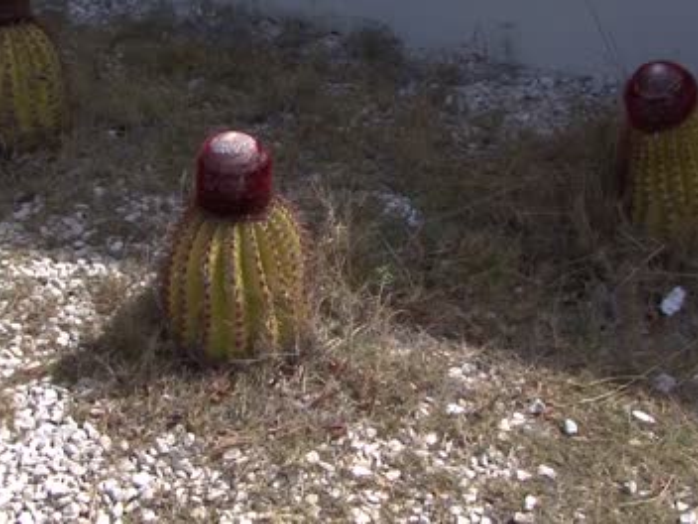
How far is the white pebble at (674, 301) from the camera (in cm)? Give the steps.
Opposite edges: (684, 289), (662, 314)
True size ~ 9.5 cm
Apparent size = sqrt((684 - 662)**2 + (314 - 289)**2) = 33 px
Focal length ~ 1130 px
Distance from the camera = focal length * true size / apparent size = 1130 * 9.5 / 33 = 325.3 cm
